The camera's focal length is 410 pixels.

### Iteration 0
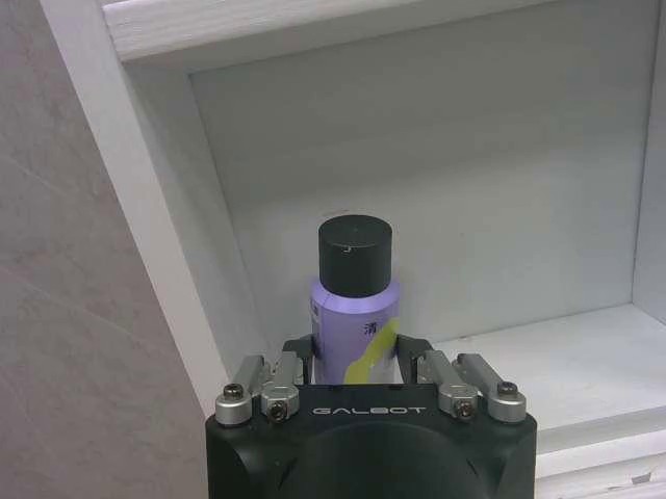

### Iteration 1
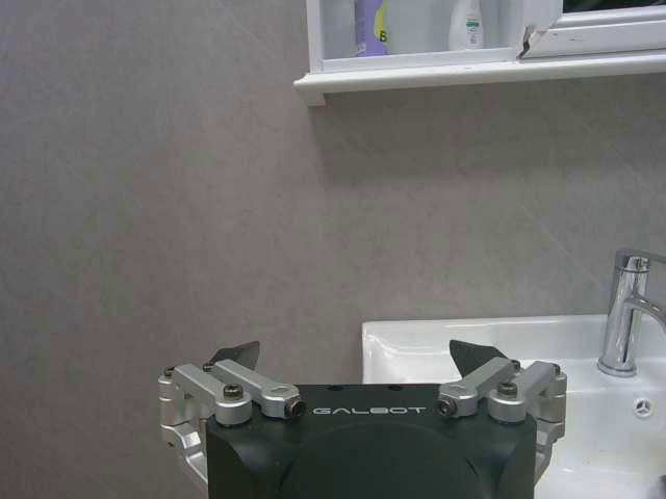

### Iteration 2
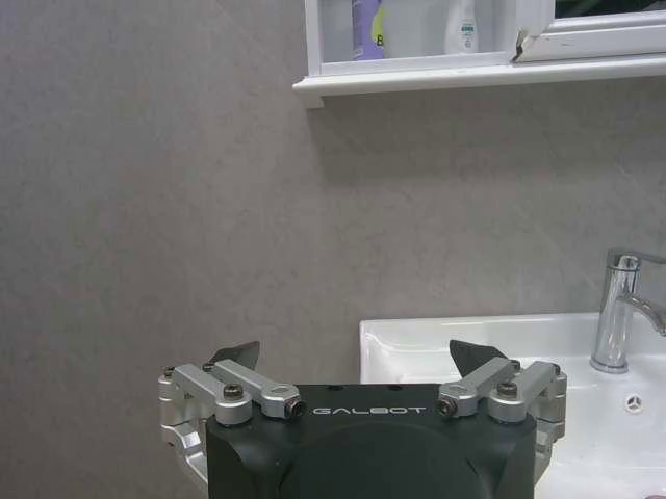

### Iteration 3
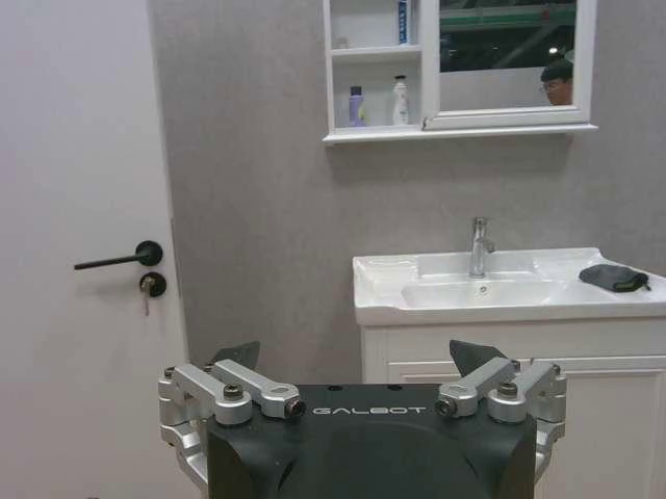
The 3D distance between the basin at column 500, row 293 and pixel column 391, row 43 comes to 838 millimeters.
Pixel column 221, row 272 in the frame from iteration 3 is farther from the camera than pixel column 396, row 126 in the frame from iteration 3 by 186 millimeters.
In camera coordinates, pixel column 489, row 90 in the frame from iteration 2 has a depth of 649 millimeters.
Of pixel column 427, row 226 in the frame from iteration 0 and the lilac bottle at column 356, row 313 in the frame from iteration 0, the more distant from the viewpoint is pixel column 427, row 226 in the frame from iteration 0.
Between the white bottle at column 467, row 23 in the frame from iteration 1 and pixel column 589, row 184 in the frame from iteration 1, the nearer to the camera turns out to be the white bottle at column 467, row 23 in the frame from iteration 1.
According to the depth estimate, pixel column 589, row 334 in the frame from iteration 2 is 684 millimeters from the camera.
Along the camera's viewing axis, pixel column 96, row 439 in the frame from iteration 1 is 800 millimeters out.
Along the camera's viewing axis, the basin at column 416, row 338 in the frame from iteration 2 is 695 millimeters out.
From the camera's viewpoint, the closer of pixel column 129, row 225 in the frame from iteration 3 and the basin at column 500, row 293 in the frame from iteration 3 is pixel column 129, row 225 in the frame from iteration 3.
